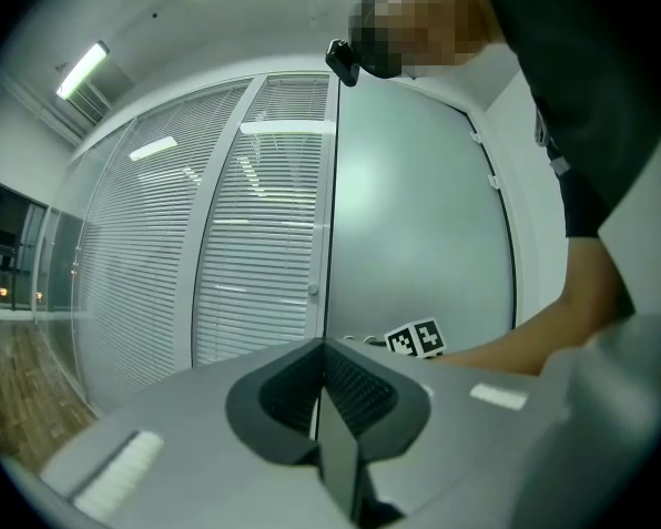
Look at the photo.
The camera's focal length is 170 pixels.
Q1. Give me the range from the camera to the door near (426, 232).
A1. 0.518m

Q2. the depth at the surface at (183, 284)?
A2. 0.443m

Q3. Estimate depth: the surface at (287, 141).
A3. 0.535m

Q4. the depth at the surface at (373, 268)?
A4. 0.494m

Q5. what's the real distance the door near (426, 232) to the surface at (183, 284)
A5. 0.829m

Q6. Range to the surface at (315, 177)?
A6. 0.516m

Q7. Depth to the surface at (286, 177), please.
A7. 0.515m

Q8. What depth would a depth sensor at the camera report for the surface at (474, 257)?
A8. 0.520m

